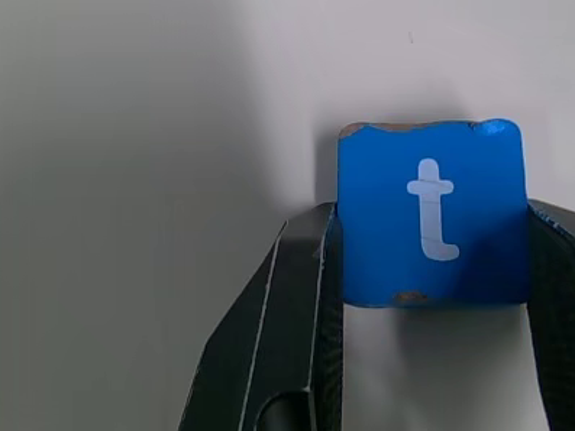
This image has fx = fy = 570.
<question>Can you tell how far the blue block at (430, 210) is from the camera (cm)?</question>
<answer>9.4cm</answer>
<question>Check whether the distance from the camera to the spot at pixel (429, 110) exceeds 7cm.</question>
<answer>yes</answer>
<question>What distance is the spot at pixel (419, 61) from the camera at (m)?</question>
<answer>0.111m</answer>
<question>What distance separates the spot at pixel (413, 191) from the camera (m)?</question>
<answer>0.094m</answer>
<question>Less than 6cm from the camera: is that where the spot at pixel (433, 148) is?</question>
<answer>no</answer>
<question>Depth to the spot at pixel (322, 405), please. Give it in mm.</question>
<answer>66mm</answer>
